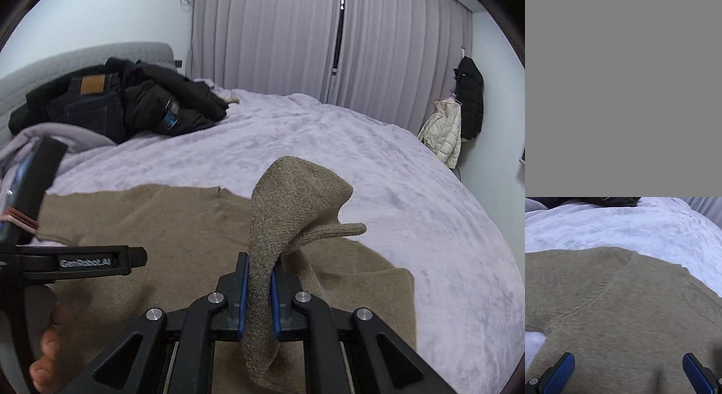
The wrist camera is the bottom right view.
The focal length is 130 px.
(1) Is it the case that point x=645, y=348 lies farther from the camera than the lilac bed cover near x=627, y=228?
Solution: nope
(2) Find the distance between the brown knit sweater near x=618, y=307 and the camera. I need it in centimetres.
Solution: Its depth is about 16.7 cm.
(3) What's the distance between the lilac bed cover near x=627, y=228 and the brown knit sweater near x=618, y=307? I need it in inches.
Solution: Roughly 9.1 in.
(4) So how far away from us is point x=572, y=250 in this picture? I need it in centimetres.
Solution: Estimated at 20.7 cm.
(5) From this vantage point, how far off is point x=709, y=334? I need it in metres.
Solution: I'd estimate 0.178 m.
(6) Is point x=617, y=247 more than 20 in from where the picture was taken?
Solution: nope
